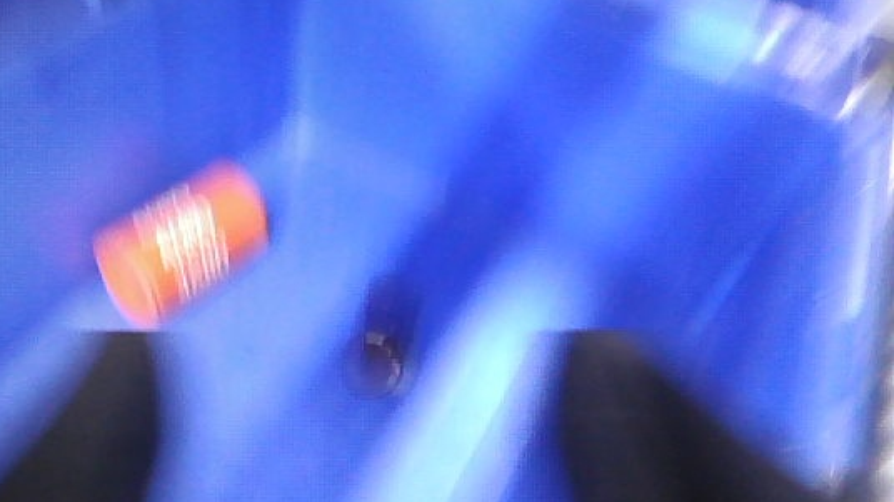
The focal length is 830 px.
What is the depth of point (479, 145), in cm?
50.4
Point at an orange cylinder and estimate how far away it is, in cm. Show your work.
Position in the image: (180, 244)
Opposite edges: (108, 292), (263, 197)
Apparent span = sqrt((263 - 108)^2 + (292 - 197)^2) = 182 px
Actual span: about 9.3 cm
Depth = focal length * actual span / apparent span = 830 * 9.3 / 182 = 42.4 cm
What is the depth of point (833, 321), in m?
0.28
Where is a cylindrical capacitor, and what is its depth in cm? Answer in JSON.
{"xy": [377, 357], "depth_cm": 42.1}
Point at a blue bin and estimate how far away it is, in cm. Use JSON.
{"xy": [611, 172], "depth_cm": 46.5}
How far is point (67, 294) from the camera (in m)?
0.39
